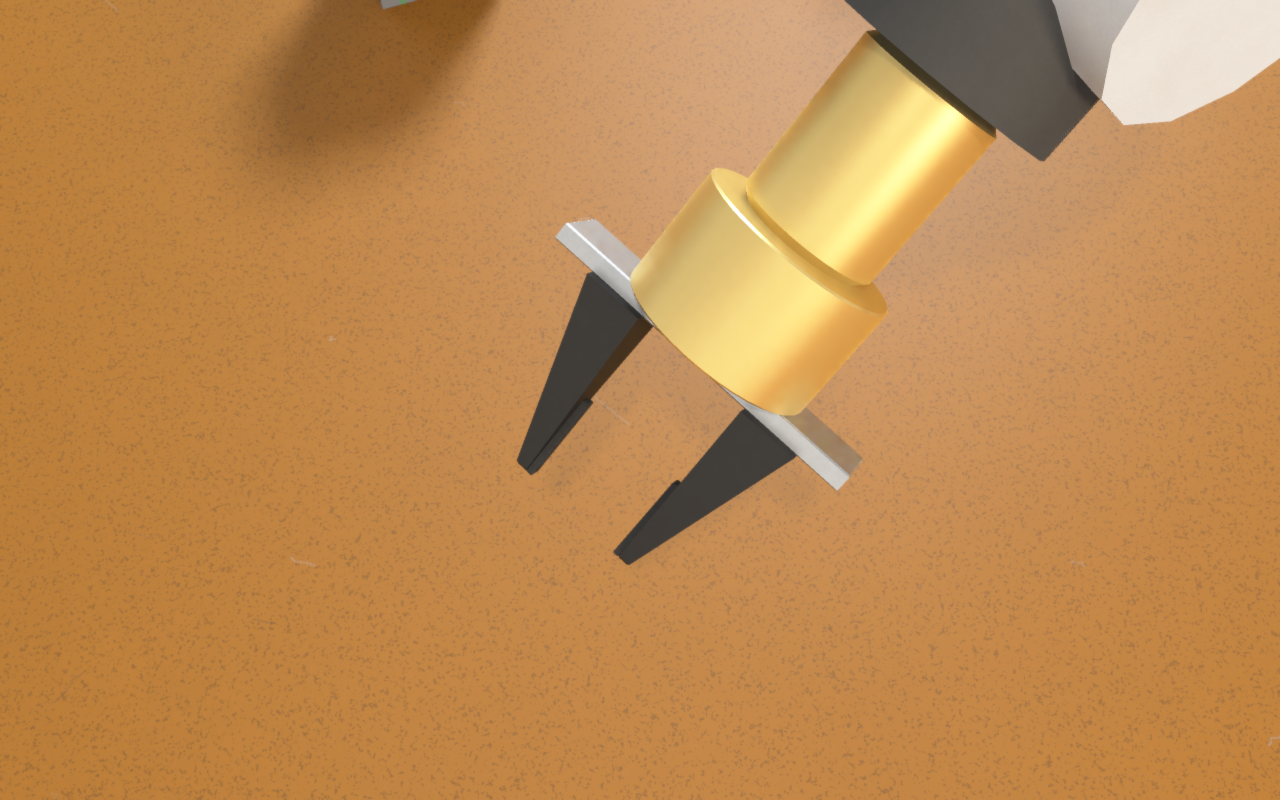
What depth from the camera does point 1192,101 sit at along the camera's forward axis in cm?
33.4

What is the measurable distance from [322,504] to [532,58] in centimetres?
27.3

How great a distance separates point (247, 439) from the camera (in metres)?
0.60

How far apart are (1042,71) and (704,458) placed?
13.6 centimetres

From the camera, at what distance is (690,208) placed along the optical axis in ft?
1.17

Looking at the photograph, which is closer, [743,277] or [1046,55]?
[1046,55]

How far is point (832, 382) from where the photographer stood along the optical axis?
614 mm

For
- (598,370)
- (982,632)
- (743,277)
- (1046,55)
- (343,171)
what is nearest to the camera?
(1046,55)

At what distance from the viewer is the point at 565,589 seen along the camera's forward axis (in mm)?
567

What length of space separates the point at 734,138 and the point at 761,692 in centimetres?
28.9

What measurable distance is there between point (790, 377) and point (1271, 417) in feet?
1.15

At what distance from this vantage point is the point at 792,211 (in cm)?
34.3

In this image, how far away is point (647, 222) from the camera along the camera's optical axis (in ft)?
2.16

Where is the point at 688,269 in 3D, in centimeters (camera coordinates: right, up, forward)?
(1.3, 3.4, 34.9)

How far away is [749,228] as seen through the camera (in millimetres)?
339

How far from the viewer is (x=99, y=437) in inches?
23.81

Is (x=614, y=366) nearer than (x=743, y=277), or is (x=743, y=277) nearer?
(x=743, y=277)

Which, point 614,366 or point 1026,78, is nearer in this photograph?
point 1026,78

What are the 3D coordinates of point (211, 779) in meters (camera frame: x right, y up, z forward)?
(-0.171, -0.151, 0.530)

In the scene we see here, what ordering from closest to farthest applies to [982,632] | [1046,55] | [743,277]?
[1046,55] < [743,277] < [982,632]

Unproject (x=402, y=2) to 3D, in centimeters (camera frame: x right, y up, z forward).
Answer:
(-13.0, 21.8, 72.9)

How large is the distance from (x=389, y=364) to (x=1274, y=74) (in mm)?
482

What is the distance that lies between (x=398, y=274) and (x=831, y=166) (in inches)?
13.77
